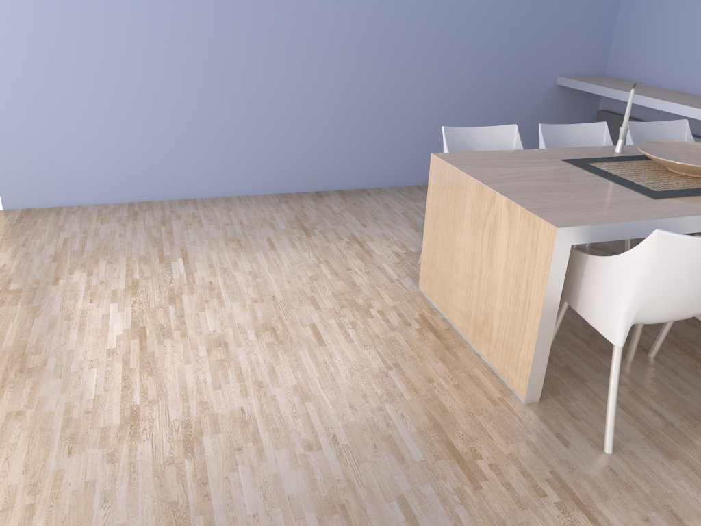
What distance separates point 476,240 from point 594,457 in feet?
3.10

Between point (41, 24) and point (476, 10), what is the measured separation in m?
2.91

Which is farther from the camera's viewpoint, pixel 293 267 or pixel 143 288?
pixel 293 267

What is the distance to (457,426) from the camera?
218cm

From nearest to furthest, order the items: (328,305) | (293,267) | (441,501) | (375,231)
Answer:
(441,501)
(328,305)
(293,267)
(375,231)

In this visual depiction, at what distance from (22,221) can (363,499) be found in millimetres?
3049

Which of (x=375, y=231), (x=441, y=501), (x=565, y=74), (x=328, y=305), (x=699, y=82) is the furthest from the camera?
(x=565, y=74)

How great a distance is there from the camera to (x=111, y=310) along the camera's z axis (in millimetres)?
2840

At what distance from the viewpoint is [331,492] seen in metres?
1.87

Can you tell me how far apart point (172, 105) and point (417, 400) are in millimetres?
2757

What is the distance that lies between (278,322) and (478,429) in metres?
1.06

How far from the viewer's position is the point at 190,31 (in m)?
3.91

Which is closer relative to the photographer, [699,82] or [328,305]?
[328,305]

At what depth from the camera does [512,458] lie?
80.2 inches

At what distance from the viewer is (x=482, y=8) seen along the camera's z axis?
14.5 feet

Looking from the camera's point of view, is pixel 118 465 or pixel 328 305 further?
pixel 328 305

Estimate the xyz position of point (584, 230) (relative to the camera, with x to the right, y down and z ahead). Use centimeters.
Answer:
(79, -11, 205)

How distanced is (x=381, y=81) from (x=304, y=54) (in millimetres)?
608

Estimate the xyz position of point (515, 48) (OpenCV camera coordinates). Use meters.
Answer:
(1.26, -1.64, 4.64)

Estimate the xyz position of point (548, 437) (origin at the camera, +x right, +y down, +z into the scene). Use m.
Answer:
(0.70, 0.61, 2.14)

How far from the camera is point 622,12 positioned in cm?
475

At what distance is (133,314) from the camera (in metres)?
2.81

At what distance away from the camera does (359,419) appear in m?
2.19
